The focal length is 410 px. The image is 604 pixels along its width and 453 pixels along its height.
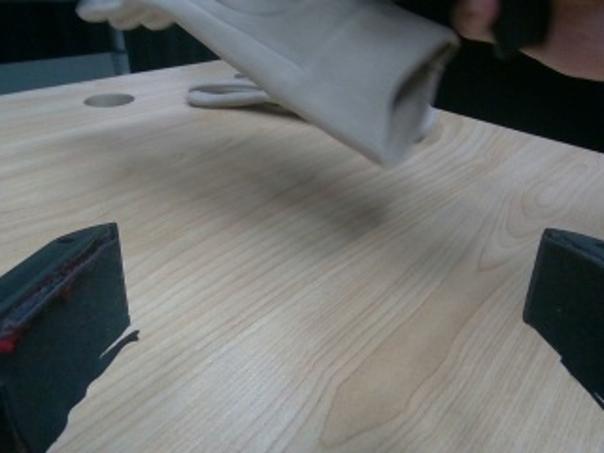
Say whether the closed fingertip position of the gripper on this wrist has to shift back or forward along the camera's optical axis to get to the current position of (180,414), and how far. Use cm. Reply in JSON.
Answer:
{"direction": "forward", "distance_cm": 2.4}

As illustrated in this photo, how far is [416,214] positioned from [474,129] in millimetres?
189

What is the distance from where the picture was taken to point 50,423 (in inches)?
2.49

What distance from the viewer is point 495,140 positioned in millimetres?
376

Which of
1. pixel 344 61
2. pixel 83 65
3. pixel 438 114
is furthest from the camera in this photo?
pixel 83 65

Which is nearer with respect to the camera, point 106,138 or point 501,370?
point 501,370

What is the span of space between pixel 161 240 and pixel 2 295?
166 millimetres

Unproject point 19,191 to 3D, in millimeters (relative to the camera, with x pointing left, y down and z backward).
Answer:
(181, -22, -254)

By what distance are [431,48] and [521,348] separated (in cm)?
13.5

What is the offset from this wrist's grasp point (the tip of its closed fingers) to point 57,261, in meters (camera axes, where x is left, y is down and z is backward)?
(0.047, -0.002, 0.045)

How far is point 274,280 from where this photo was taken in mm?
200

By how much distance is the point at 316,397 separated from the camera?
0.487 feet

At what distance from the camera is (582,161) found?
1.134ft

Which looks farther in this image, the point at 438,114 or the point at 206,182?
the point at 438,114

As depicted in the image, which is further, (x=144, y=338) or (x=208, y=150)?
(x=208, y=150)

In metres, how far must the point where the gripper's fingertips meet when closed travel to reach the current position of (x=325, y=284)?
0.09

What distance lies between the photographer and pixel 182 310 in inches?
7.04

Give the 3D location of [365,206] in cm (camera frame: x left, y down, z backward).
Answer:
(-4.0, -1.3, -26.6)

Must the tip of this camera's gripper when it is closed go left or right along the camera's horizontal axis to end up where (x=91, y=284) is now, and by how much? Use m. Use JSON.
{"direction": "left", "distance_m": 0.044}

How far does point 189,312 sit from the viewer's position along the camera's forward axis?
0.18m

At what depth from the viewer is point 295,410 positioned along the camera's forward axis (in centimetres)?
14.3

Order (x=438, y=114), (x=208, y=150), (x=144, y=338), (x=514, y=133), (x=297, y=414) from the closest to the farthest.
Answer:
(x=297, y=414) < (x=144, y=338) < (x=208, y=150) < (x=514, y=133) < (x=438, y=114)

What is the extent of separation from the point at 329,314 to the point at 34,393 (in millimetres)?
135

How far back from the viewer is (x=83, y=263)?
0.07 metres

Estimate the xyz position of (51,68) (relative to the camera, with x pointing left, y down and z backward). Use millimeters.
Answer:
(675, -425, -1073)

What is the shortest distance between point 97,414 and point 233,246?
0.11m

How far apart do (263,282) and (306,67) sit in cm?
10.6
